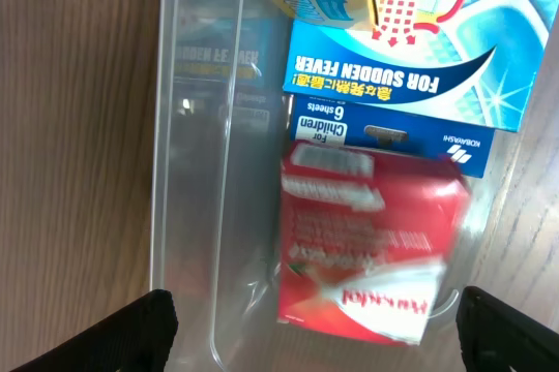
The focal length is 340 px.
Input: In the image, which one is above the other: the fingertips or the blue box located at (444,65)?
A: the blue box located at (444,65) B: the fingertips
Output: A
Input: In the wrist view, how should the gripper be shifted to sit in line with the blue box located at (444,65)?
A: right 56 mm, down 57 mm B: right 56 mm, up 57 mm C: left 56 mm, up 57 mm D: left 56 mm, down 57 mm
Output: B
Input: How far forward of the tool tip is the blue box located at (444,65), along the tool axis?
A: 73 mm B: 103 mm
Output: A
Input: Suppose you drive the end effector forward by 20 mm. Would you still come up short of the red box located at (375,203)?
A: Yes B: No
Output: A
